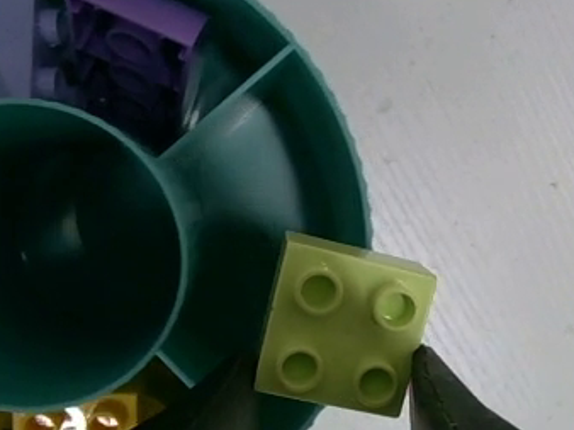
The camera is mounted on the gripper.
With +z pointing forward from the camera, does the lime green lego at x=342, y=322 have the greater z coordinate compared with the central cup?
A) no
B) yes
A
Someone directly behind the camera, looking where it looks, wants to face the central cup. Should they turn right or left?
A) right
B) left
B
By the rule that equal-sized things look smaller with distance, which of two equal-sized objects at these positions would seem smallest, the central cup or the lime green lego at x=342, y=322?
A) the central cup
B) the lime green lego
A
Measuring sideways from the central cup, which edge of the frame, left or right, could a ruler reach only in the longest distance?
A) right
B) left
A
